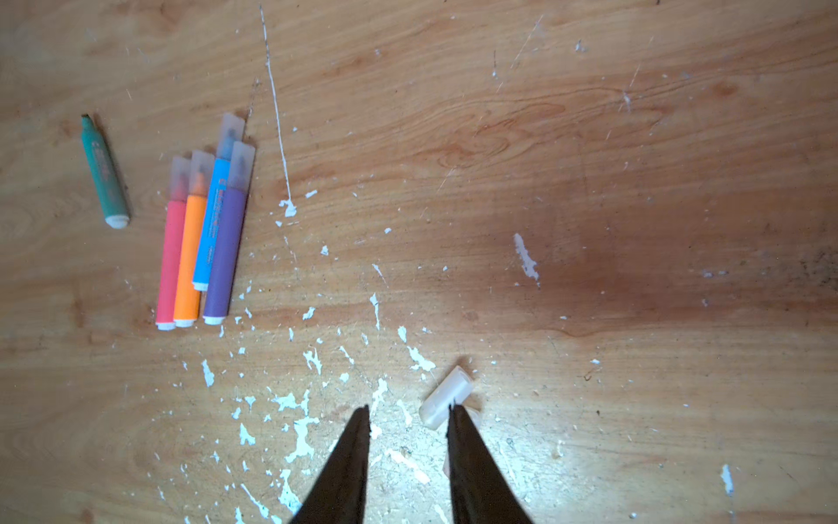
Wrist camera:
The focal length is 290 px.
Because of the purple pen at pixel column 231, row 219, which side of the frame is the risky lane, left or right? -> left
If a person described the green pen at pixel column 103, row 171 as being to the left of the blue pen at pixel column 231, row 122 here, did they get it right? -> yes
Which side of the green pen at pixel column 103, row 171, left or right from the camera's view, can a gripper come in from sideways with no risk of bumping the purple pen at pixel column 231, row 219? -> left
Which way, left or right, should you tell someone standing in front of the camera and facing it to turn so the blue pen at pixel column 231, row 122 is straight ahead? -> right
